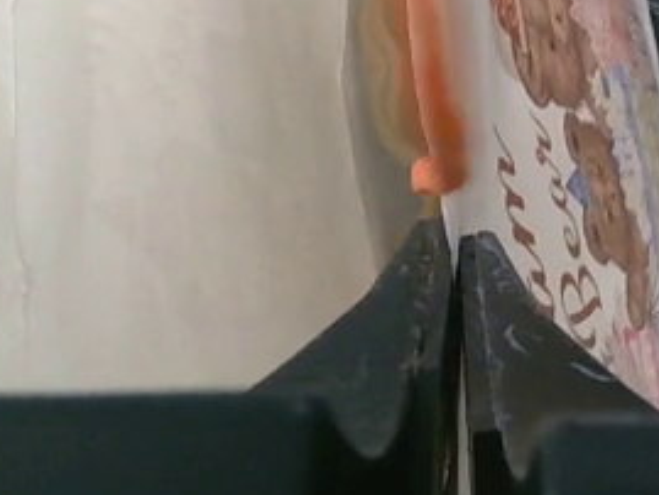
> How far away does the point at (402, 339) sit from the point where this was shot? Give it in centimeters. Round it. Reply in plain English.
The camera is 10 centimeters from the point at (402, 339).
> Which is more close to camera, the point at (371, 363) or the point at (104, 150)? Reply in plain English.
The point at (371, 363) sits closer.
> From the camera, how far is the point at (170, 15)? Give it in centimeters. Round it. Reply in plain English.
Somewhere near 26 centimeters.
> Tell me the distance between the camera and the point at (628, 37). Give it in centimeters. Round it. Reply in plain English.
31 centimeters.
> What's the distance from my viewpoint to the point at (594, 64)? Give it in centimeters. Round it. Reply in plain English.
About 26 centimeters.
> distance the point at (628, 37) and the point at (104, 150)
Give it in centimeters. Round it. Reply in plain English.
I'd say 18 centimeters.
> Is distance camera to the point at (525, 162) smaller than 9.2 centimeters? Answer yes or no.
No
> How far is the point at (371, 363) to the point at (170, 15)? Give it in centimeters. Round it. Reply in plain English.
About 19 centimeters.
